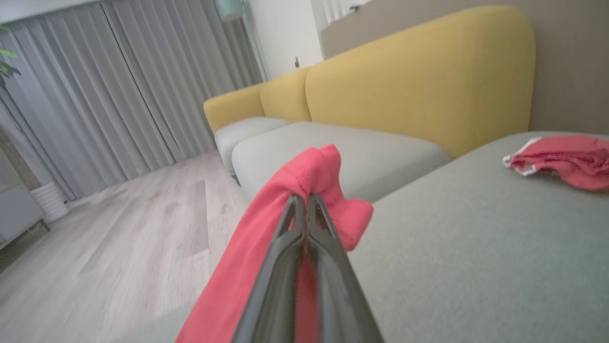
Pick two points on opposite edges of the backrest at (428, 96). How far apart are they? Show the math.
Physical size ≈ 43.9 cm
Opposite edges: (406, 30), (448, 152)
Apparent size = √((448 - 406)² + (152 - 30)²) = 129 px
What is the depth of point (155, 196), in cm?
207.7
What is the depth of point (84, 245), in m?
1.53
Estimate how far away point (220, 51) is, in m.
3.11
